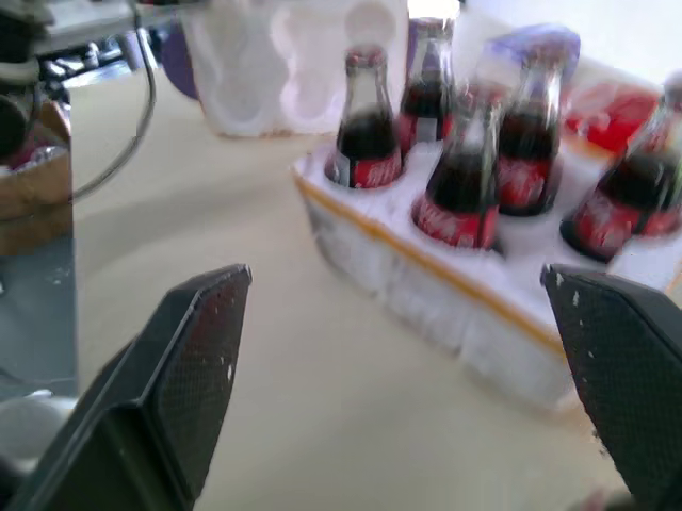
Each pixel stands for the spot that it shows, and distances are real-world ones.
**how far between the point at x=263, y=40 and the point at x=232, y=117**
4 inches

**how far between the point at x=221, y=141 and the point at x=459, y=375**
17 inches

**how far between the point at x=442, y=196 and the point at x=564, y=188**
5 inches

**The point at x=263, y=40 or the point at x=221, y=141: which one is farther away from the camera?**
The point at x=221, y=141

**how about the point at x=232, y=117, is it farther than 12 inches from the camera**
Yes

